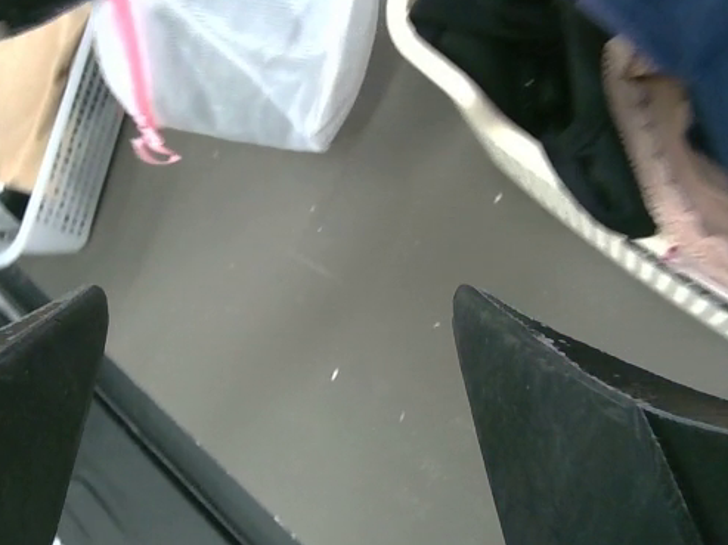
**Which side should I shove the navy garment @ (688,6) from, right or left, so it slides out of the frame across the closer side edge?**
Left.

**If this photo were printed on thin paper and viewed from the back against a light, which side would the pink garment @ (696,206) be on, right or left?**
Left.

